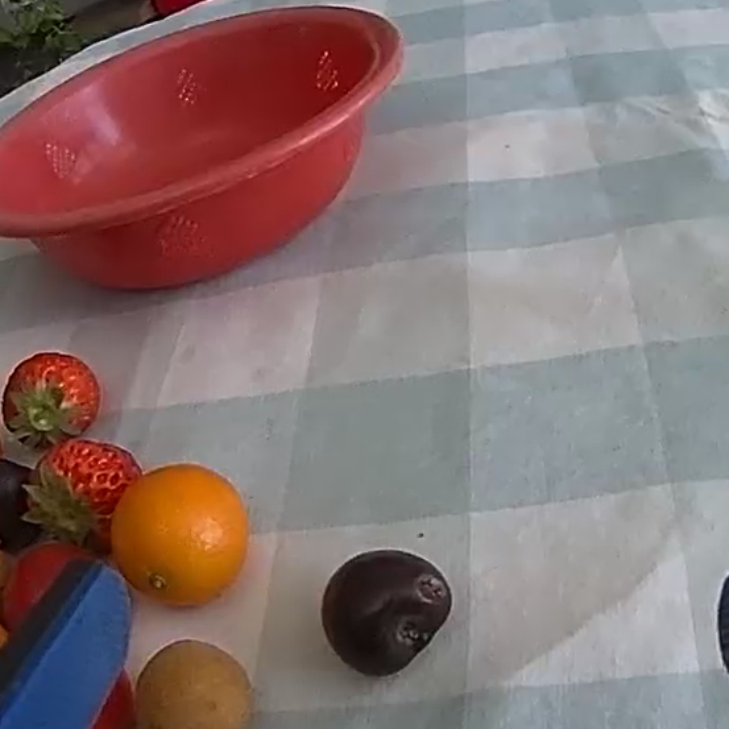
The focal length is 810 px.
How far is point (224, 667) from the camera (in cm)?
17.0
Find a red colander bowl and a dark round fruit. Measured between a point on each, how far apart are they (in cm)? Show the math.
Red colander bowl: pixel (252, 94), depth ≈ 38.8 cm
Dark round fruit: pixel (384, 605), depth ≈ 17.3 cm
Difference across the image ≈ 20.0 cm
Depth difference = 38.8 - 17.3 = 21.5 cm
Distance = √(difference across the image² + depth difference²) = √(20.0² + 21.5²) = 29.4 cm
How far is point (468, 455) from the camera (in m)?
0.225
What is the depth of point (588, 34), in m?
0.416
